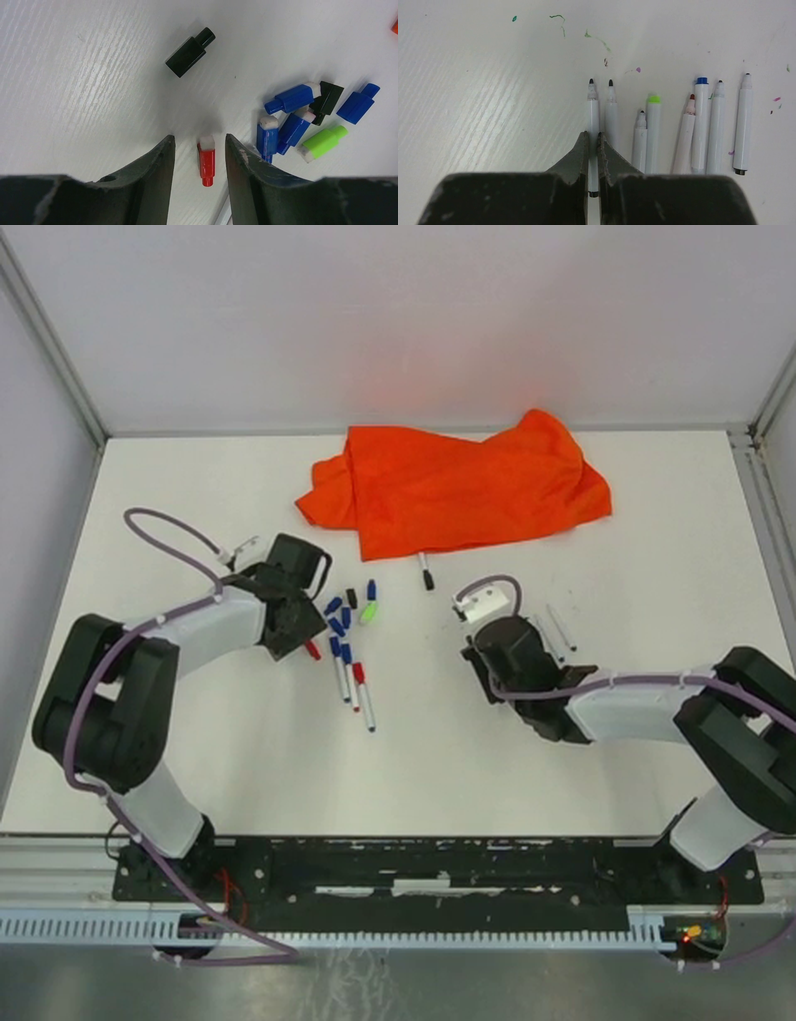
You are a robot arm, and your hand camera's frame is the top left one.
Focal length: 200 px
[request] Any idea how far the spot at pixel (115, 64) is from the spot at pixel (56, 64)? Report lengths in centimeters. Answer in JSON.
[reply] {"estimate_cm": 3.4}
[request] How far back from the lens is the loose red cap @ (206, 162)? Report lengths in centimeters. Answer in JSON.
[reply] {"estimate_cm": 15.0}
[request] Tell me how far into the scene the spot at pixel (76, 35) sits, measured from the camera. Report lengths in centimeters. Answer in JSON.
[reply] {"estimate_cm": 11.7}
